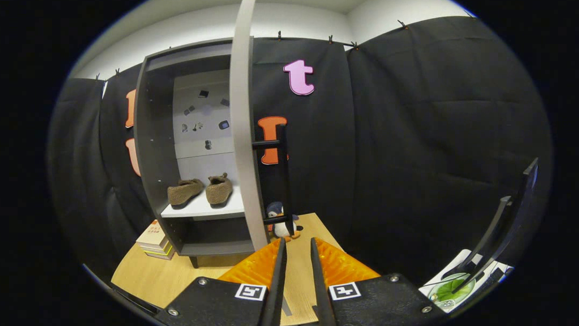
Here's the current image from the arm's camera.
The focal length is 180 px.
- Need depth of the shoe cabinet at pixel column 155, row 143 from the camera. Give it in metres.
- 0.490 m
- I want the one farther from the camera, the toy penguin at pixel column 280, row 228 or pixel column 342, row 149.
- Pixel column 342, row 149
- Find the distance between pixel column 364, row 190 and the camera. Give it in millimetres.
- 1004 mm
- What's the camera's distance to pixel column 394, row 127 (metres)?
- 0.758 m
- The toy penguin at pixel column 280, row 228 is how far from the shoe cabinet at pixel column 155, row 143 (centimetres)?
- 64.3 cm
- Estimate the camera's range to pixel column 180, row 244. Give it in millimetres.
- 515 mm
